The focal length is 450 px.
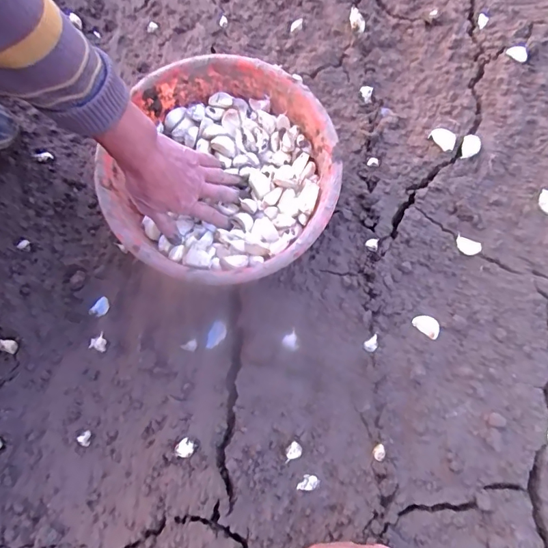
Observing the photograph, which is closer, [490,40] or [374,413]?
[374,413]

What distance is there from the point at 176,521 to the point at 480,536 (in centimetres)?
33.9

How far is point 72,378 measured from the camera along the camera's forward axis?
1.895 ft

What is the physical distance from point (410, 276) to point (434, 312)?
0.183 ft

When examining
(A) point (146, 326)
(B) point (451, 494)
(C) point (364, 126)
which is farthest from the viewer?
(C) point (364, 126)

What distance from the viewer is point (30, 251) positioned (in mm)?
614

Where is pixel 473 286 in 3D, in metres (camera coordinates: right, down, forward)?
(0.258, 0.017, 0.581)

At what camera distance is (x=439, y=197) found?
2.008ft

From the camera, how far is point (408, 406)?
53.9cm

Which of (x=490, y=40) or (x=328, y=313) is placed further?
(x=490, y=40)

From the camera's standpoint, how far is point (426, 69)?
0.69 metres

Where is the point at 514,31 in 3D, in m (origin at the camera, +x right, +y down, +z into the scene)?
(0.367, -0.370, 0.690)

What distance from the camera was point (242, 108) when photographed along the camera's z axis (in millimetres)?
605

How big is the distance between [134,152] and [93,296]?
0.808ft

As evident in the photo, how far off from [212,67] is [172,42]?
0.21 m

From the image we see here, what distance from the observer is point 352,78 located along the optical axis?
687 millimetres

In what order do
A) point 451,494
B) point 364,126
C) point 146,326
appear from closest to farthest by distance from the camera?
point 451,494
point 146,326
point 364,126

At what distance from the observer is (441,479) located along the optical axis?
1.690 feet

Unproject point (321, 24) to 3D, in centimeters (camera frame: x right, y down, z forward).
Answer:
(7.7, -40.1, 72.6)

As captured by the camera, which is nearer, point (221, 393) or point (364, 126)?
point (221, 393)

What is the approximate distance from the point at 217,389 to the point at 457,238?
0.37m

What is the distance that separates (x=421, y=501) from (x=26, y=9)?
23.31 inches

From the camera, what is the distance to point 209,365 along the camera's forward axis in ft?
1.83
